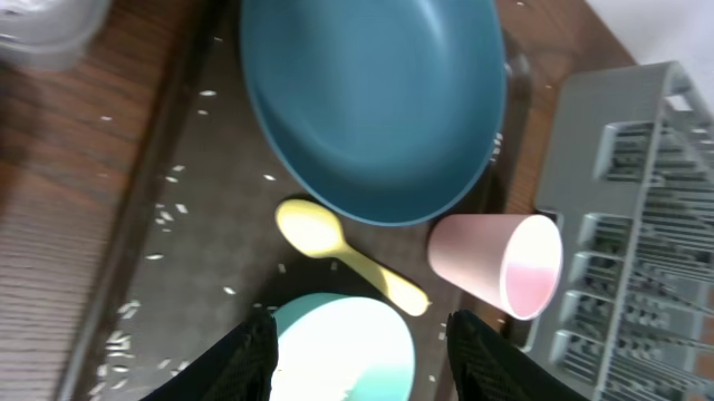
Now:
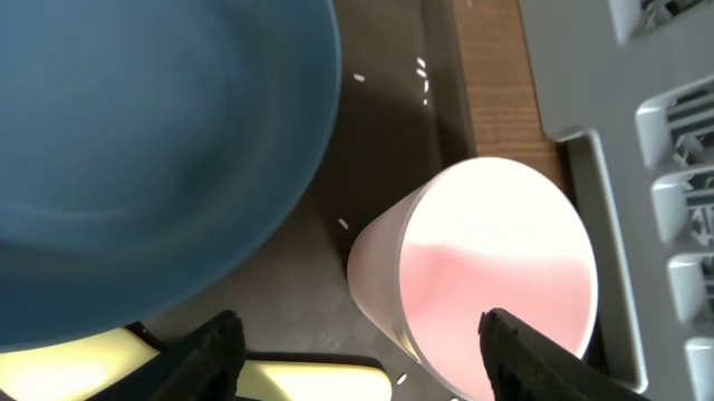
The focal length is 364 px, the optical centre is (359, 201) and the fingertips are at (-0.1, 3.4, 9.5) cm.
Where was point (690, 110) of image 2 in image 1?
[609, 225]
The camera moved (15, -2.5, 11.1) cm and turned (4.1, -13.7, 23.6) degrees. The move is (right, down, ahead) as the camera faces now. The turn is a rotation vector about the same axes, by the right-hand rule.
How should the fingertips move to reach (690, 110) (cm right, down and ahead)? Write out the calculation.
Match in image 1: (609, 225)
Lens distortion: small
Corrected for the turn = (609, 225) rotated by (-4.1, 13.7, -23.6) degrees = (753, 113)
Parallax in x = 753 - 690 = 63 px
Pixels from centre = 753 - 359 = 394 px
Depth = (focal length * move right - pixels from centre * move ahead) / parallax = (364 * 15 - 394 * 11.1) / 63 = (5460 - 4373.4) / 63 = 1086.6 / 63 = 17.2 cm
Right of the camera: about 15.8 cm
Down from the camera: about -4.4 cm
Offset = (right, down, depth) - fingertips = (15.8, -4.4, 17.2) - (-0.1, 3.4, 9.5) = (15.9, -7.8, 7.7) cm
Would the fingertips close on that exact spot? no
